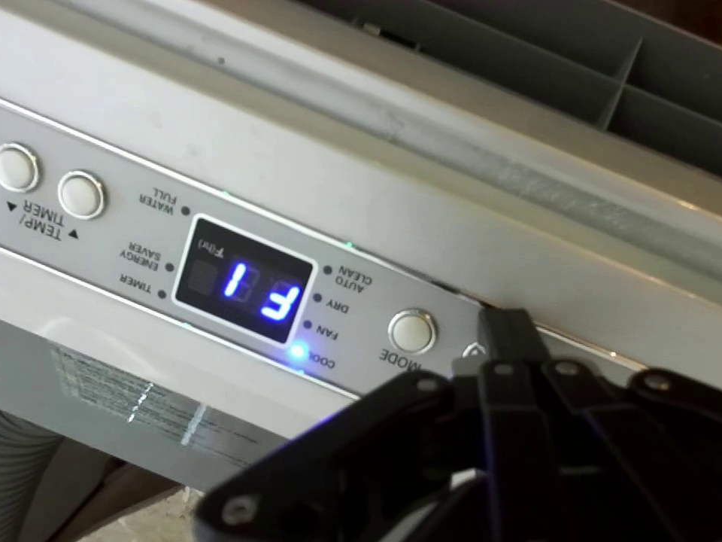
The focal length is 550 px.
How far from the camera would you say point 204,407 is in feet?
0.78

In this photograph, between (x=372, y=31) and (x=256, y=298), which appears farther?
(x=372, y=31)

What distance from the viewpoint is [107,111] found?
0.18m

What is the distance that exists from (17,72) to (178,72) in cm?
5.0

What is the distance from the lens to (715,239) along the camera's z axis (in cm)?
16.3

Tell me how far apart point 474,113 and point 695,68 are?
0.345ft

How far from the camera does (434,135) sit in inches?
6.84

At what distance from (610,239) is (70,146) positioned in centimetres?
17.3

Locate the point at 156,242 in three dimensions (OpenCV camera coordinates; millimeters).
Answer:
(-66, -9, 186)

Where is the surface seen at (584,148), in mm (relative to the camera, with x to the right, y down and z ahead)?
(71, -39, 171)

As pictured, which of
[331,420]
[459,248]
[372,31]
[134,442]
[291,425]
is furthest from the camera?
[134,442]

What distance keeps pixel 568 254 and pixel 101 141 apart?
0.15 metres

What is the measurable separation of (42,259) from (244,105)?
3.45 inches

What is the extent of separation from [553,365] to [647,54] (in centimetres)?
14.8

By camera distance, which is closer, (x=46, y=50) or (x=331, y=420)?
(x=331, y=420)

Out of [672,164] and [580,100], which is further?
[580,100]

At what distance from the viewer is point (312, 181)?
172 mm

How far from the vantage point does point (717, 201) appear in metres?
0.17

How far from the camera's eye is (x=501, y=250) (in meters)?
0.17

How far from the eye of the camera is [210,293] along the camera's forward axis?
7.36 inches

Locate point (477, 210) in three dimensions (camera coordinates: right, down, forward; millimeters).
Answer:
(35, -18, 165)

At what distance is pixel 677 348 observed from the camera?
0.539 feet

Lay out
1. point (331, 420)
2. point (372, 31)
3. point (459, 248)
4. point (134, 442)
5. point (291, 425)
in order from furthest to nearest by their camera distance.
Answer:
point (134, 442), point (372, 31), point (291, 425), point (459, 248), point (331, 420)
